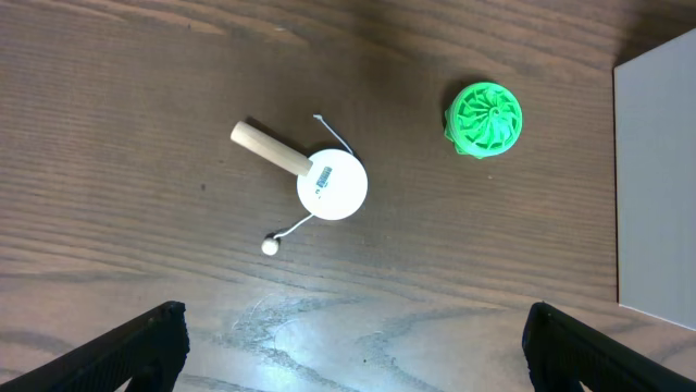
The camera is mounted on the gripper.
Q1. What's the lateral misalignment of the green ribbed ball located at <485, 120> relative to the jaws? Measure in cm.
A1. Approximately 9.3 centimeters to the right.

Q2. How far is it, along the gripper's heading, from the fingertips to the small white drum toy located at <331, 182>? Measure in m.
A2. About 0.159 meters, forward only.

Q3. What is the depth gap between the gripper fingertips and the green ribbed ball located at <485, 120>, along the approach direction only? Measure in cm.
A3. 17.0 centimeters.

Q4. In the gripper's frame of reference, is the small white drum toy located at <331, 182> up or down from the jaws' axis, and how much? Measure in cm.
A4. Go 2.9 centimeters down.

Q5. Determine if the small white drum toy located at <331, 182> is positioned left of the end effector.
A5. Yes.

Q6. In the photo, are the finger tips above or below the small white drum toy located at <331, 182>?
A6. The finger tips appear below the small white drum toy located at <331, 182> in the photo.

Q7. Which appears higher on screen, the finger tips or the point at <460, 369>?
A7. The finger tips are higher in the image.

